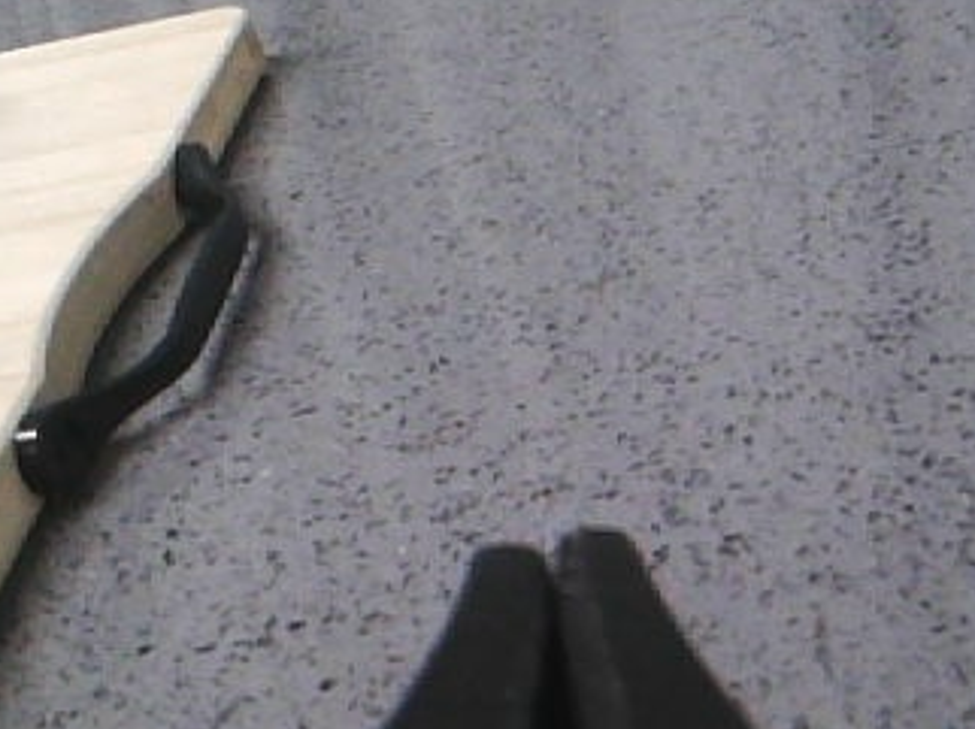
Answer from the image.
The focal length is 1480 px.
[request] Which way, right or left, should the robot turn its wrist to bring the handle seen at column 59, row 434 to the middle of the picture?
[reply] Left
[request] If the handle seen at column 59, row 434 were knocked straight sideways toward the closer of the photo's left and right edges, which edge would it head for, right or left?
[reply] Left
